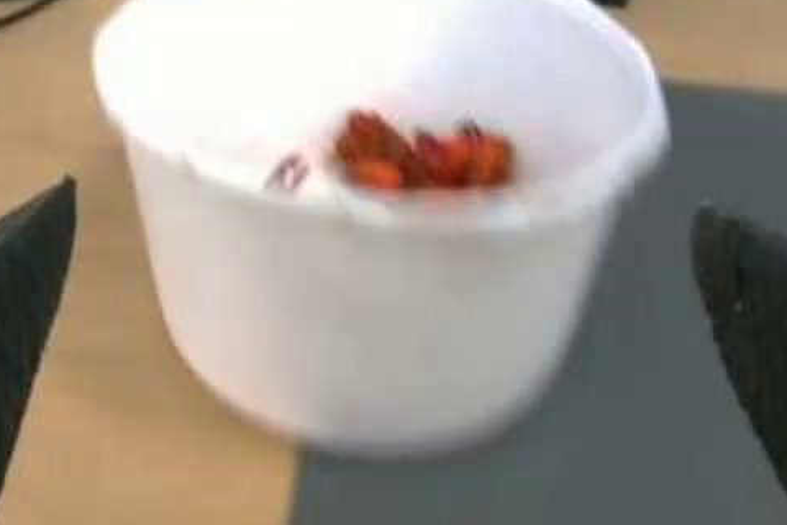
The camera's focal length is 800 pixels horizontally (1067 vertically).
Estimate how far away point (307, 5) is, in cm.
43.7
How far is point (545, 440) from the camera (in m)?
0.318
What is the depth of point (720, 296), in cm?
11.3
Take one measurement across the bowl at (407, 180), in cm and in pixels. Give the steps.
True span ≈ 20.4 cm
Edges: (149, 256), (662, 107)
Apparent span = √((662 - 149)² + (256 - 107)²) = 534 px
